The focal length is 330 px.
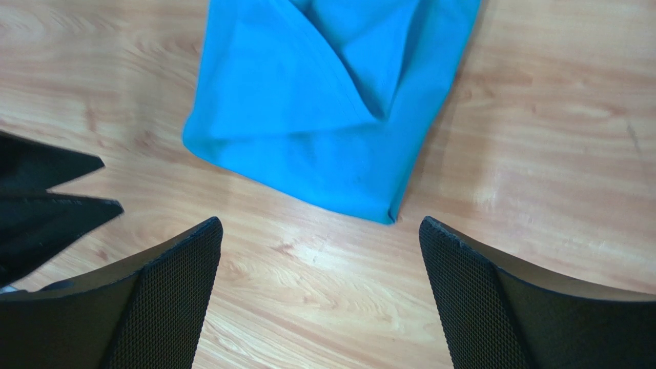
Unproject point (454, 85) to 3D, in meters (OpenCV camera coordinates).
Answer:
(0.095, -0.070, 0.237)

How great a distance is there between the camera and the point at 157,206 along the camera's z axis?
1.200ft

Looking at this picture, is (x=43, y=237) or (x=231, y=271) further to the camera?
(x=231, y=271)

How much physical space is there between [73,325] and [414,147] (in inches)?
8.39

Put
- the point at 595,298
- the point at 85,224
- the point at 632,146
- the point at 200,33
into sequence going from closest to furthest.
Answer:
the point at 595,298 → the point at 632,146 → the point at 85,224 → the point at 200,33

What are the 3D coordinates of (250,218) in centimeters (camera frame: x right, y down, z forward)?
(-7.1, 3.4, 32.1)

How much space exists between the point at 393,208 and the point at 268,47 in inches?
6.51

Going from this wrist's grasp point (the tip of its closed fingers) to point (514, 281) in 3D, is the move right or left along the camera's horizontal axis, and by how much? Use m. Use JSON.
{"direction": "right", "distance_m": 0.046}

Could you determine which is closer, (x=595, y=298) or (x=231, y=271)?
(x=595, y=298)

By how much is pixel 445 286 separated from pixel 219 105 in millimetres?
243

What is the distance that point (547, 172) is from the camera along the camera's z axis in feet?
0.73

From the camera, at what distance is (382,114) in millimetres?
242

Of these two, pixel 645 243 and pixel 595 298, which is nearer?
pixel 595 298

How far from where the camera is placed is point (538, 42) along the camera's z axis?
0.706 feet

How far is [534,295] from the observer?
0.07 metres

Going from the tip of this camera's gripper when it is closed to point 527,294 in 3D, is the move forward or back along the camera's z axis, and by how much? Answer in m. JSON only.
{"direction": "back", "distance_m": 0.078}

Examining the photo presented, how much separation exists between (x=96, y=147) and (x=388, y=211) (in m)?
0.35

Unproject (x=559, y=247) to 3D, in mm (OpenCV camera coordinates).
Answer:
(164, 45, 227)

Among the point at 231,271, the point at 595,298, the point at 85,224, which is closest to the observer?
the point at 595,298

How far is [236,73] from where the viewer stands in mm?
282

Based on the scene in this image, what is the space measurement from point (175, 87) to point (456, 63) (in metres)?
0.26

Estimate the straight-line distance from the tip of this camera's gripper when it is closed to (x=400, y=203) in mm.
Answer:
122

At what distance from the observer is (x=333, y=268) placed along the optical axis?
11.61 inches

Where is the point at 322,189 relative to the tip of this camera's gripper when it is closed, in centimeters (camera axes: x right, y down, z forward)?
(-0.1, -1.2, 11.3)

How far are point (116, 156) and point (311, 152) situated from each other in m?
0.26

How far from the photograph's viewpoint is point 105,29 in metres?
0.36

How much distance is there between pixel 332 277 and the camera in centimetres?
29.7
